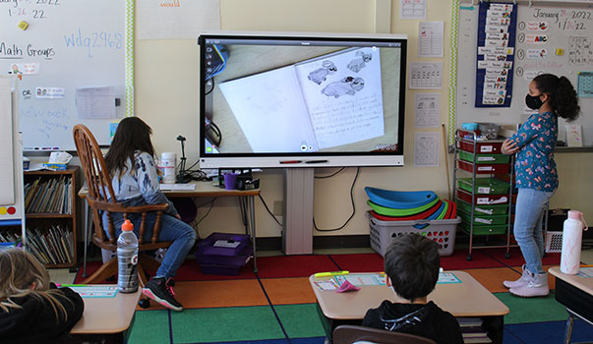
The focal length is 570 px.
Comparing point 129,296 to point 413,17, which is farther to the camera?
point 413,17

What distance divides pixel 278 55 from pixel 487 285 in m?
2.21

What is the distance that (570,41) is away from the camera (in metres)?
4.89

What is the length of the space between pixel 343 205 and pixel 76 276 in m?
2.13

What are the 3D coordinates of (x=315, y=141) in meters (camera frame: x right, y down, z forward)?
(0.14, -0.24, 4.39)

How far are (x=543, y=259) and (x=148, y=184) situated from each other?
3.11 m

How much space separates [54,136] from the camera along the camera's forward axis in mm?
4195

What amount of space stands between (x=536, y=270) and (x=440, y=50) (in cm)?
196

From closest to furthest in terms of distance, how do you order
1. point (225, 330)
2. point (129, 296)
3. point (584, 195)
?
point (129, 296), point (225, 330), point (584, 195)

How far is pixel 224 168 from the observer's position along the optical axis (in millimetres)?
4270

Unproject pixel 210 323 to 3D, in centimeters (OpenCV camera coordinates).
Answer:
(-48, 86, 323)

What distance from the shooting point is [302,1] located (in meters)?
4.47

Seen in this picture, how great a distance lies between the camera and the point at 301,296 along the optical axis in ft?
12.1

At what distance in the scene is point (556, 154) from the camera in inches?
196

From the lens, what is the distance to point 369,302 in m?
2.10

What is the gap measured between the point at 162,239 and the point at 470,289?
1.94 meters

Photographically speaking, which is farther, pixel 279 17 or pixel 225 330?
pixel 279 17

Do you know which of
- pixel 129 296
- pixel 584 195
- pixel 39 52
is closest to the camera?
pixel 129 296

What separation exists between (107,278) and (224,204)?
1.19 meters

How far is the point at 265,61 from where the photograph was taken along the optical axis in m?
4.24

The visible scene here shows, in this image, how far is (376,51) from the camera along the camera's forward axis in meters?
4.39

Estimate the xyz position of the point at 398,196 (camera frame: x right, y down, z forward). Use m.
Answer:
(0.86, 0.20, 4.80)

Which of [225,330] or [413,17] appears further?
[413,17]
